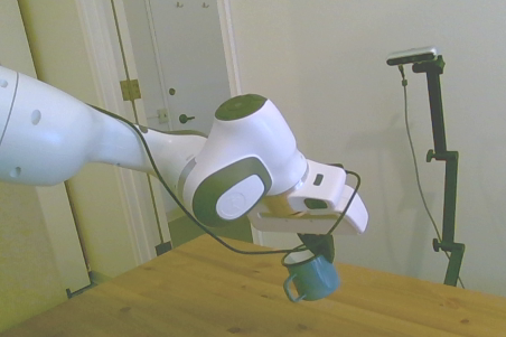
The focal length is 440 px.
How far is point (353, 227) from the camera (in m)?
0.650
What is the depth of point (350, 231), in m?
0.659
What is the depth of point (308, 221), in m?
0.680
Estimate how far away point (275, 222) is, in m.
0.717
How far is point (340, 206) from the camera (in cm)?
61.6
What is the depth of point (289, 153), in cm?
58.6
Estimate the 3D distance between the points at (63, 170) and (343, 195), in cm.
36.3
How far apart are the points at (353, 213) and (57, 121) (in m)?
0.392
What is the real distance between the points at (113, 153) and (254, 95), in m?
0.198
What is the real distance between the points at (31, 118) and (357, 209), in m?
0.424
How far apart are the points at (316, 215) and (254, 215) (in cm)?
11.2
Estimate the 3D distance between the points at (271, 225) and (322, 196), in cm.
15.2
